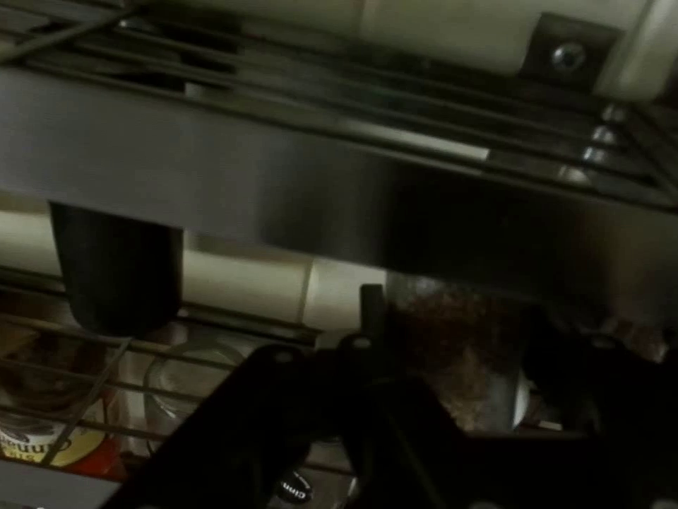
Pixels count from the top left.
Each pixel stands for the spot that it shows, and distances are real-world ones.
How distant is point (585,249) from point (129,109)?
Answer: 8.7 cm
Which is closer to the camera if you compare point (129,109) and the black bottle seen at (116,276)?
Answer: point (129,109)
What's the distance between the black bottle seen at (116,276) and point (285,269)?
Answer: 7.0 cm
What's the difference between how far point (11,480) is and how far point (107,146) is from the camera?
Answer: 6.8 cm
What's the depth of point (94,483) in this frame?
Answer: 16.1 cm
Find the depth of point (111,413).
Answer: 20.6 cm
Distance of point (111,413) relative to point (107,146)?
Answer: 14.5 cm
